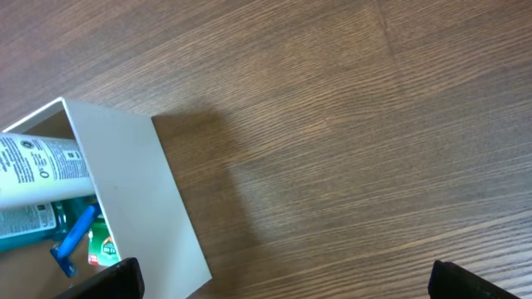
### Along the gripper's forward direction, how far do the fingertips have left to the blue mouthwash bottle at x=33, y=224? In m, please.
0.158 metres

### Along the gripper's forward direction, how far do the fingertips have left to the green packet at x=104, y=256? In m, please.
0.164 metres

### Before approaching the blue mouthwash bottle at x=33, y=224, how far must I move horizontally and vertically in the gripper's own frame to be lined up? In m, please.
0.247 metres left and 0.098 metres down

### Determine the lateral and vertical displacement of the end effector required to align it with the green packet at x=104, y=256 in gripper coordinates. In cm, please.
19.5 centimetres left and 14.2 centimetres down

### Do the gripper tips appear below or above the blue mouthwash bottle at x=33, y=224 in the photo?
below

